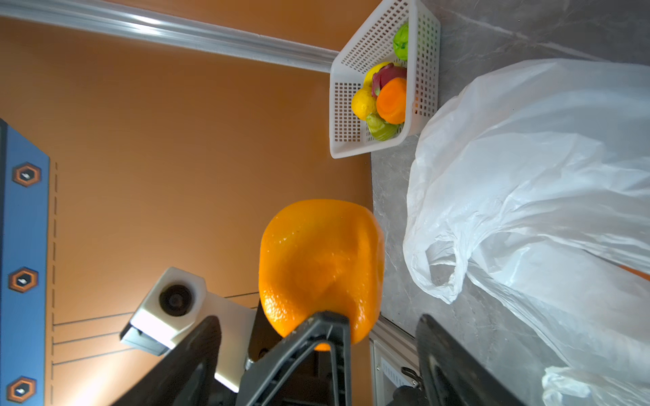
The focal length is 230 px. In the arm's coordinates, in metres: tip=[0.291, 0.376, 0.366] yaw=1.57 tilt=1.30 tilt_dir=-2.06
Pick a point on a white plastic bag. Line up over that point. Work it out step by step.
White plastic bag: pixel (527, 176)
Where the gripper would land: (367, 317)
Offset right in the image: about -0.041 m (measured parallel to the ground, though from here the point appears right of the landing spot)
Offset up in the image: about 0.066 m
Image right, in the arm's axes = (cos(yaw), sin(yaw)) = (cos(1.57), sin(1.57)) = (0.001, 1.000)
Image up, in the arm's axes = (-sin(yaw), cos(yaw)) = (-1.000, 0.001)
Move = offset right * image right + offset up * image up = -0.041 * (0.001, 1.000) + 0.066 * (-1.000, 0.001) = (-0.066, -0.041) m
Goal = tip + move = (0.291, 0.376) + (-0.066, -0.041) = (0.225, 0.335) m
Distance to move = sqrt((-0.066)^2 + (-0.041)^2) = 0.078 m
Already lined up (within 0.02 m)? 0.078 >= 0.02, so no
